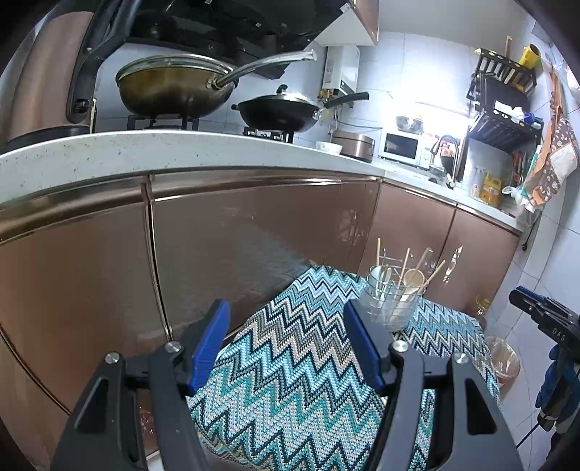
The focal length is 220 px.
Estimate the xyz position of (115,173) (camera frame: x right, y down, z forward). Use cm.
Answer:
(-17.2, -7.1, 16.7)

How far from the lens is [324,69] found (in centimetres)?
120.8

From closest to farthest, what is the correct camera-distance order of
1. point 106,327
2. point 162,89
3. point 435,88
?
point 106,327
point 162,89
point 435,88

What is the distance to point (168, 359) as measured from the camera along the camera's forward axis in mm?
67

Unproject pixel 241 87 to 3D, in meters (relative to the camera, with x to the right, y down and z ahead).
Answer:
(-0.210, -0.722, 0.825)

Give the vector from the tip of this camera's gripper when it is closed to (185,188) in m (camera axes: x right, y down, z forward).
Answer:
(-0.126, -0.104, 0.121)

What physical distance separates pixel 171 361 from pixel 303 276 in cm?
56.3

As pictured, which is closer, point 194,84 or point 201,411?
point 201,411

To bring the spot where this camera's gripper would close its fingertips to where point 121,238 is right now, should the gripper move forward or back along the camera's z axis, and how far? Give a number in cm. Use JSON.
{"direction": "forward", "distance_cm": 7.1}

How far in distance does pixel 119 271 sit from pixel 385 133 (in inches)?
71.59

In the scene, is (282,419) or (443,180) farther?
(443,180)

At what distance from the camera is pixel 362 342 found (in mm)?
86

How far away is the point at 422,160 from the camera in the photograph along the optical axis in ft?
4.350

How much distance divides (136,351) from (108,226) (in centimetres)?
20.0

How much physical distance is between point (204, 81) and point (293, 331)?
21.63 inches

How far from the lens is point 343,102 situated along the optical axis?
62.6cm

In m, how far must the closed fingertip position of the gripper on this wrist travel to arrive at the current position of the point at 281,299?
0.391

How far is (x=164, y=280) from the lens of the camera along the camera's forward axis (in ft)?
0.891

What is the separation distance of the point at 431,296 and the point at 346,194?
2.879 ft

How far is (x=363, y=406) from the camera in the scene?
26.7 centimetres

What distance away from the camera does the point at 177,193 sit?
0.803ft

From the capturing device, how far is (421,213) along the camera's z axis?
1.025 m

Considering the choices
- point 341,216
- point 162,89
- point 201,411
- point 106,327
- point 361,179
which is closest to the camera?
point 106,327

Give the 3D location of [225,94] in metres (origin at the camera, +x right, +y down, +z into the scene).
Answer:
(-0.149, -0.365, 0.438)

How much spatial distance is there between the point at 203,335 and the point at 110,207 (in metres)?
0.193

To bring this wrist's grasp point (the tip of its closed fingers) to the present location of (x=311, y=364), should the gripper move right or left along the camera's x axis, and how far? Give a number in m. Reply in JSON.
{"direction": "right", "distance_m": 0.043}

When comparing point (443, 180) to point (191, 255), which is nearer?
point (191, 255)
